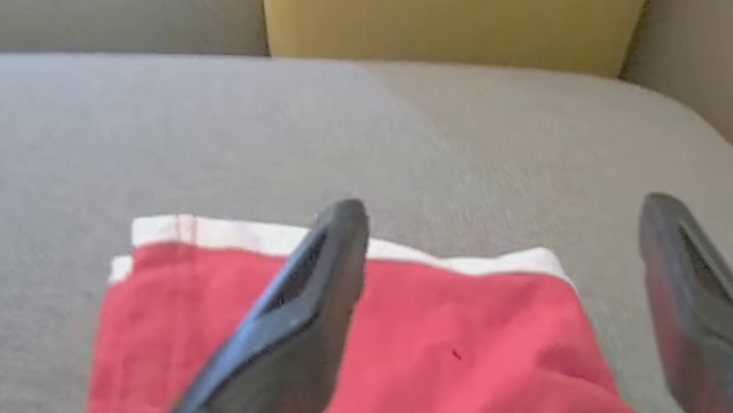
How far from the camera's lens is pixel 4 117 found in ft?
1.107

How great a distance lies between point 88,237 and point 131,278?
77 millimetres

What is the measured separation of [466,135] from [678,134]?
14.1 cm

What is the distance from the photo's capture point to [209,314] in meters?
0.213

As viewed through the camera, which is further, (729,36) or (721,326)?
(729,36)

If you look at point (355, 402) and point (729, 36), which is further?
point (729, 36)

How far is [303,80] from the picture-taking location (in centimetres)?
38.6

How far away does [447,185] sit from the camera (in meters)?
0.323

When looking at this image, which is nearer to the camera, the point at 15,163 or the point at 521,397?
the point at 521,397

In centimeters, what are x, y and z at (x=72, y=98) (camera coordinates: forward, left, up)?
(35.4, 14.0, 5.3)

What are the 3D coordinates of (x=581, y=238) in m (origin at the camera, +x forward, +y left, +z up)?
(0.304, -0.099, -0.015)

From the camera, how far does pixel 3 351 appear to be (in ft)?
0.816

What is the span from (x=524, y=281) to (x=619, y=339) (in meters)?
0.063

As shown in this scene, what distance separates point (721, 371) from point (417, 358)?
5.54 inches

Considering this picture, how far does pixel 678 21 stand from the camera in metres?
0.488

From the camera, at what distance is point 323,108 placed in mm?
364

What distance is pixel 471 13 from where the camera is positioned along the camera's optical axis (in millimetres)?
504

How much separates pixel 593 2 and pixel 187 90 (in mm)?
319

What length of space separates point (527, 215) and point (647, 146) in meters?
0.110

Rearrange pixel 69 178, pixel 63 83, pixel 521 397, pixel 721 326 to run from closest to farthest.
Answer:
pixel 721 326 < pixel 521 397 < pixel 69 178 < pixel 63 83

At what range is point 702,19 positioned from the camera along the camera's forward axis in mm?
461

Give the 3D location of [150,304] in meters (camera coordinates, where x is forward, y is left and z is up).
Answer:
(0.212, 0.061, -0.028)

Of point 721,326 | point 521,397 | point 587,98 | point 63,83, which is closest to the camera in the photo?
point 721,326
